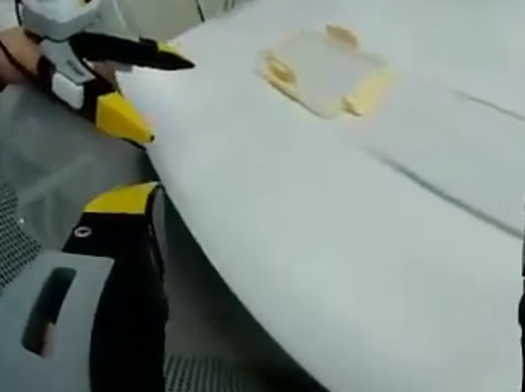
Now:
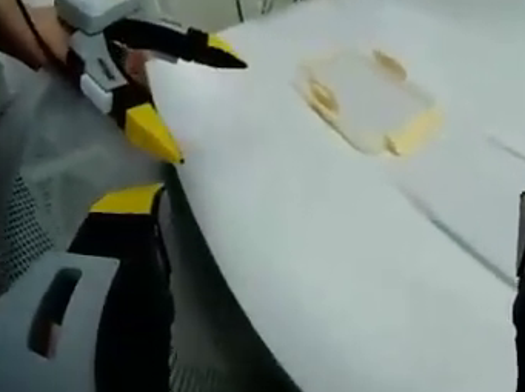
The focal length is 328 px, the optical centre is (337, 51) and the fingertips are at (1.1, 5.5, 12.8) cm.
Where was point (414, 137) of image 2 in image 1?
[372, 97]
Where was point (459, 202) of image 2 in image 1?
[425, 151]
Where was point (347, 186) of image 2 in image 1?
[311, 150]
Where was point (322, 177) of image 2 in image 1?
[287, 145]
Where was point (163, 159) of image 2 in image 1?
[134, 139]
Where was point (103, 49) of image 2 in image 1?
[71, 54]
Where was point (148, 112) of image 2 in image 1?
[117, 99]
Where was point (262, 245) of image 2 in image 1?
[238, 218]
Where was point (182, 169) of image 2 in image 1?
[153, 152]
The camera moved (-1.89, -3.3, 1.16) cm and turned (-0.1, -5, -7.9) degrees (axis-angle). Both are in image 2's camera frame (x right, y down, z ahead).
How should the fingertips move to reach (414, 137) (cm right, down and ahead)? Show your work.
Match in image 1: (372, 97)
Lens distortion: too large to triangulate
Estimated depth ≈ 31.4 cm
Right of the camera ≈ 7.7 cm
Down from the camera ≈ 8.6 cm
Offset = (right, down, depth) - fingertips = (7.7, 8.6, 31.4) - (1.1, 5.5, 12.8) = (6.6, 3.1, 18.6) cm
Would the fingertips close on that exact spot? no
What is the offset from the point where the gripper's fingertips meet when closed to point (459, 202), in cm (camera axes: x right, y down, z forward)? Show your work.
Match in image 1: (425, 151)
Lens distortion: too large to triangulate
Estimated depth ≈ 24.0 cm
Right of the camera ≈ 10.2 cm
Down from the camera ≈ 12.6 cm
Offset = (right, down, depth) - fingertips = (10.2, 12.6, 24.0) - (1.1, 5.5, 12.8) = (9.1, 7.1, 11.2) cm
Would the fingertips close on that exact spot? no
